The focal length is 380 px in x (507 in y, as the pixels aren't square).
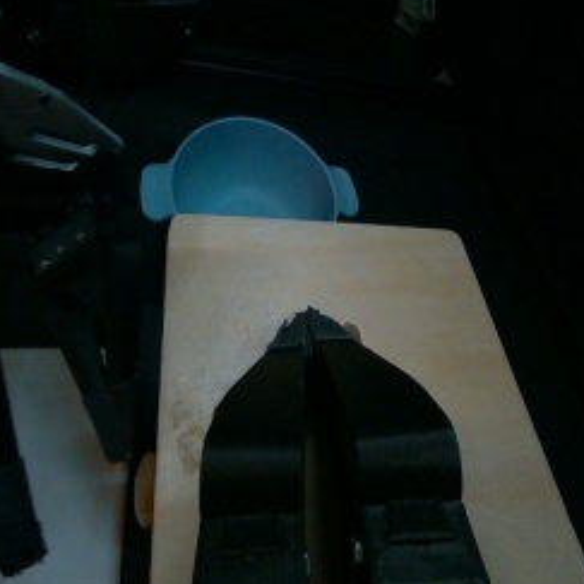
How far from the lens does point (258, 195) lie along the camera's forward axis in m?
0.343

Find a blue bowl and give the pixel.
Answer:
(253, 176)

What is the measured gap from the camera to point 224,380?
0.135 meters

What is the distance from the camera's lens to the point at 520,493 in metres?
0.141

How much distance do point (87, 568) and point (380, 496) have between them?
0.189 m

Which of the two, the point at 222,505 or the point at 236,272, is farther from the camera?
the point at 236,272

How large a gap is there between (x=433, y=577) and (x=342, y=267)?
11.5 centimetres

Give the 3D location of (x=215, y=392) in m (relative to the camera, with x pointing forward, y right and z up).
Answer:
(0.133, -0.027, -0.027)

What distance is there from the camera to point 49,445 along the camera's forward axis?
214 millimetres

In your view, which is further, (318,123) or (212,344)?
(318,123)

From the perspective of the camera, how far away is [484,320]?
17.5cm

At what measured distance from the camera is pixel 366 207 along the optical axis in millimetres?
413

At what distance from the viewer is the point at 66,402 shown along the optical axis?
8.92 inches

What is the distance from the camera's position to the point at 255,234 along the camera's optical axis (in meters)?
0.168

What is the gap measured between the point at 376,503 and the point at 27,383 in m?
0.235

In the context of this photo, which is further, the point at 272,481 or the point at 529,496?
the point at 529,496

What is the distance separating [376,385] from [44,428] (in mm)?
213

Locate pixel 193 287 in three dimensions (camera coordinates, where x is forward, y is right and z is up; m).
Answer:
(0.149, -0.039, 0.001)
